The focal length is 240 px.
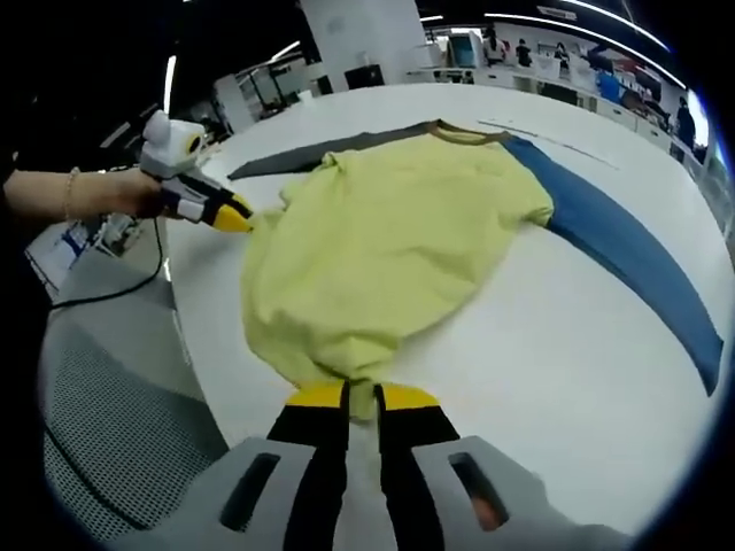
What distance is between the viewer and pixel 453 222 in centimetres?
18.7

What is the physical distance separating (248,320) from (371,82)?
287.6cm

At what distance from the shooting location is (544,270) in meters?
0.14

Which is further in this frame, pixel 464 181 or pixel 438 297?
pixel 464 181

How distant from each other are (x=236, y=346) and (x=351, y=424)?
11.6 centimetres

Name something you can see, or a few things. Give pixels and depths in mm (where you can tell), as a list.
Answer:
- garment (379, 247): 191 mm
- collar (464, 133): 318 mm
- blue sleeve (632, 276)
- white desk (540, 344): 115 mm

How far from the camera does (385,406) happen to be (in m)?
0.08

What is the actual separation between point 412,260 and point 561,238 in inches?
5.44

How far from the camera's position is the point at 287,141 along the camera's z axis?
1.829 ft

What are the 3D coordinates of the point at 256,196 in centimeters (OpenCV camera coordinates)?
(-17.4, -13.0, 35.8)

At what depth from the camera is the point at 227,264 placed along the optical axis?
25.4 centimetres

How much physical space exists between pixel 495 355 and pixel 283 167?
44.4cm

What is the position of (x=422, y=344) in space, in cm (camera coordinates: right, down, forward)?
(3.6, 4.2, 14.0)

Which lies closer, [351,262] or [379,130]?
[351,262]

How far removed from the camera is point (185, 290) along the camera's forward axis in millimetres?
250

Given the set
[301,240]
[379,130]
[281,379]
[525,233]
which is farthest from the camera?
[379,130]

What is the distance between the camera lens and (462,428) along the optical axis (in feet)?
0.33

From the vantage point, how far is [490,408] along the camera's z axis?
10.4cm
